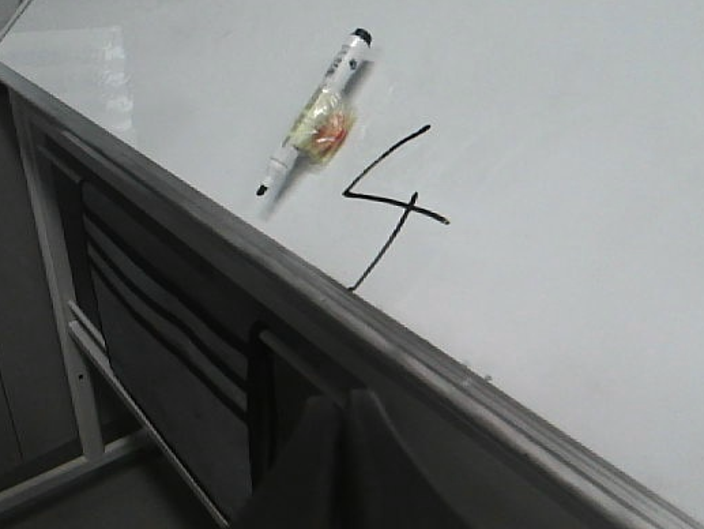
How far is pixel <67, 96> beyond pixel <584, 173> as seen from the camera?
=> 35.1 cm
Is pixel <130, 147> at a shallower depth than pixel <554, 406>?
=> no
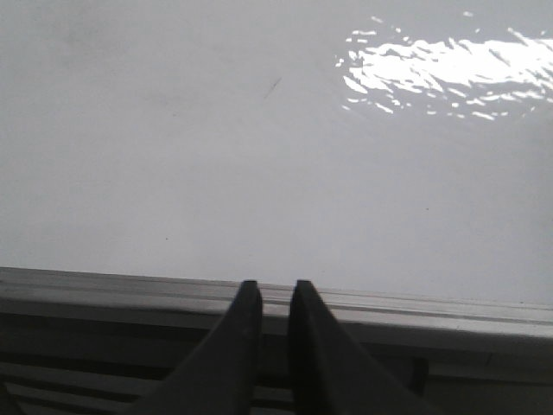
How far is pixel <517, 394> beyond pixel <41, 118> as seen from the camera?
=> 7.8 cm
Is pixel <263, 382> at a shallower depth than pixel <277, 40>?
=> no
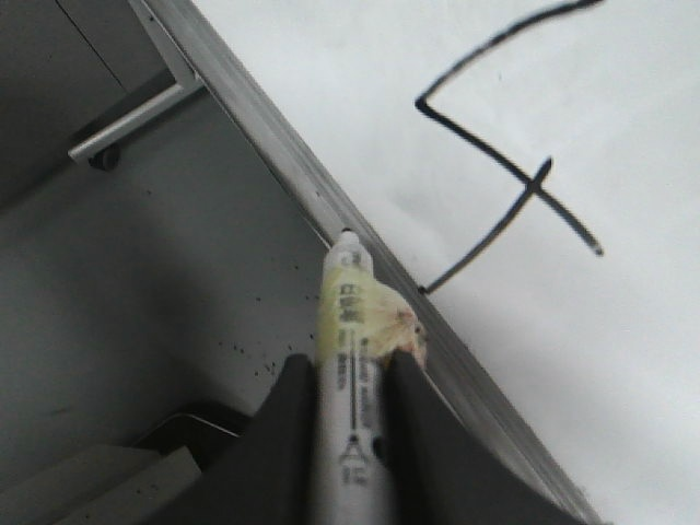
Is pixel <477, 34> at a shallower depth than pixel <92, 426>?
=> yes
